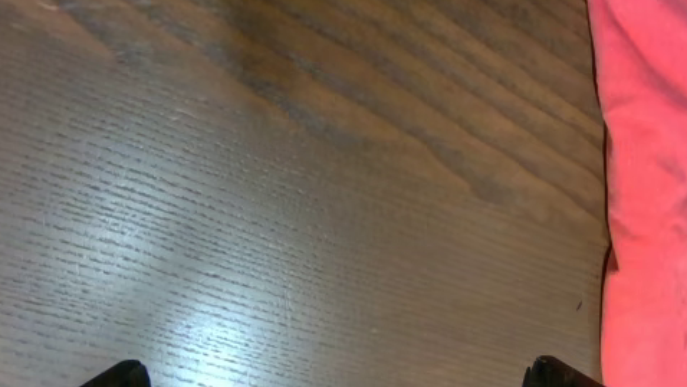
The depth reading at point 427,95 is 20.3 cm.
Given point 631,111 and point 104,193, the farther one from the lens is point 631,111.
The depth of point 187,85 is 18.3 cm.
